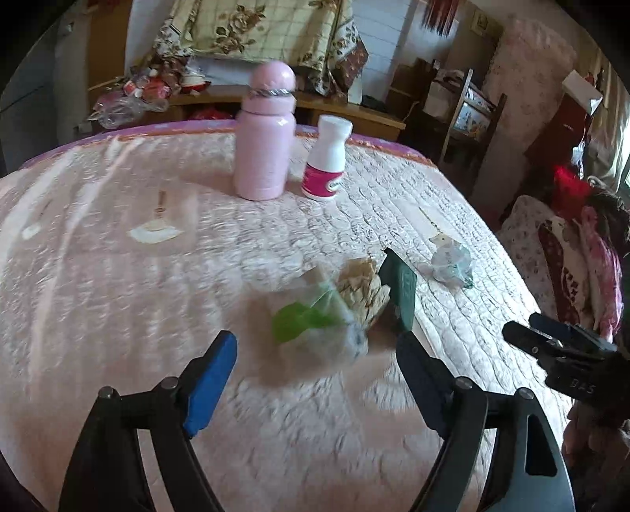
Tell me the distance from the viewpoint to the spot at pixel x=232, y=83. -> 107.1 centimetres
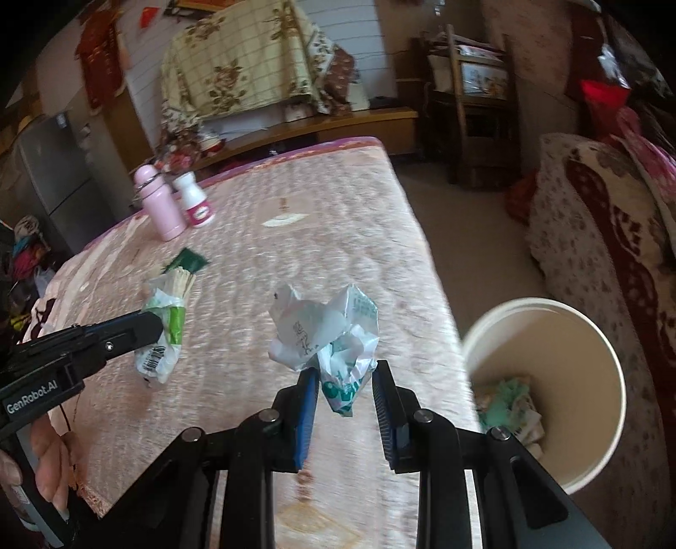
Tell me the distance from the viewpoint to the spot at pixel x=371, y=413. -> 17.0 centimetres
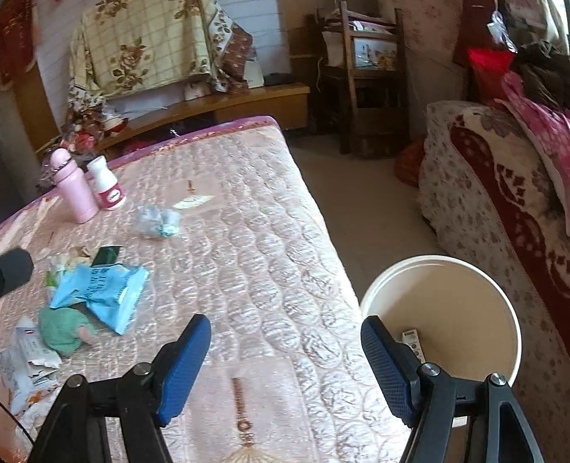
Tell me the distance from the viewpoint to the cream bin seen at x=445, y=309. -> 39.2 centimetres
